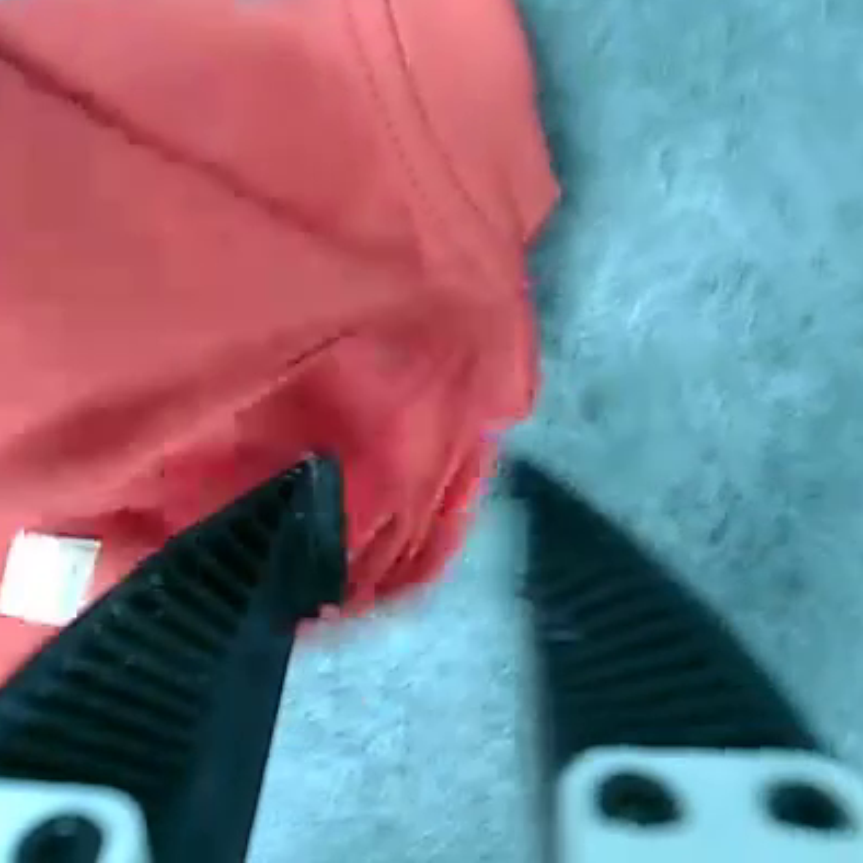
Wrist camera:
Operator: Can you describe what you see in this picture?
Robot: Two black ribbed gripper fingers reach toward a crumpled red piece of fabric with a small white tag, lying on a mottled blue-grey surface.
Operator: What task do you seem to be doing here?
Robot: I seem to be grasping or handling a red piece of cloth, possibly a garment.
Operator: what depth is the small white label located at (42,577) at
Report lengths in centimetres.
Robot: 17.2
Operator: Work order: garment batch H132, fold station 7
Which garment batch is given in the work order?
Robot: H132
Operator: Please work out how wide the small white label located at (42,577) is. Report lengths in centimetres.
Robot: 1.6
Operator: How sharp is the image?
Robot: Somewhat blurry, with compression artifacts
